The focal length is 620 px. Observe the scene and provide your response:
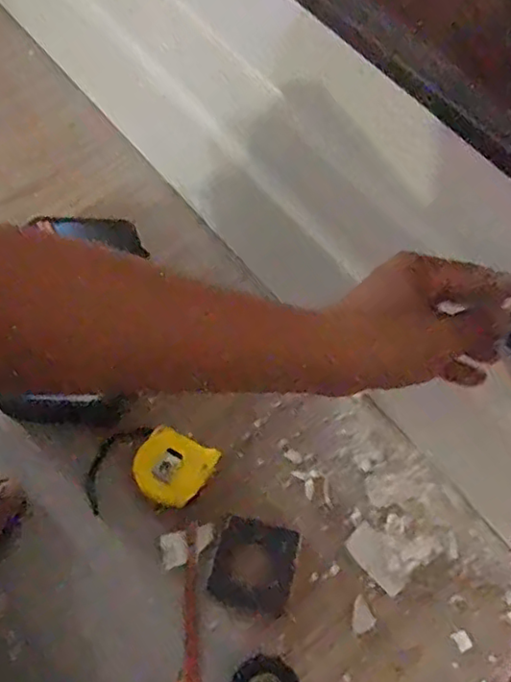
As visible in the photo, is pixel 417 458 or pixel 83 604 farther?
pixel 417 458

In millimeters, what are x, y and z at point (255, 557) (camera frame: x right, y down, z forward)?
(-1, 229, 670)

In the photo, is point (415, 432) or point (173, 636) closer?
point (173, 636)

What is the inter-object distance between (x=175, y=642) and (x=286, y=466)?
8.41 inches

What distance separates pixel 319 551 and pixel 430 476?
14.8cm

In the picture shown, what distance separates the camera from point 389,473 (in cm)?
70.6

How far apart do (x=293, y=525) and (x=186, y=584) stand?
12.8 centimetres

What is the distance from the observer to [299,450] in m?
0.712

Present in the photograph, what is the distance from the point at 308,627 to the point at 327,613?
2.4 cm

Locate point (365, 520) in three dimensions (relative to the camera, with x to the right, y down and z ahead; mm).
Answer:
(116, 192, 687)

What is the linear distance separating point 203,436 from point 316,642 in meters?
0.237

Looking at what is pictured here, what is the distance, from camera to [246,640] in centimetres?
63.7

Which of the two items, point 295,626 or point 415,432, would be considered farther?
point 415,432

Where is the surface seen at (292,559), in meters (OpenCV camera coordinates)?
(0.037, 0.230, 0.669)

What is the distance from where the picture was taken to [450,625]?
2.128 feet

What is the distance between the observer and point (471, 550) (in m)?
0.676

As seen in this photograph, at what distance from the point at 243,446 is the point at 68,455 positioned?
193 mm

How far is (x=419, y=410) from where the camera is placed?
28.11 inches

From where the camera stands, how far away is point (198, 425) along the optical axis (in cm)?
70.7

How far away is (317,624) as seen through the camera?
2.117 ft

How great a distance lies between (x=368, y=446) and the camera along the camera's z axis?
71.6 cm
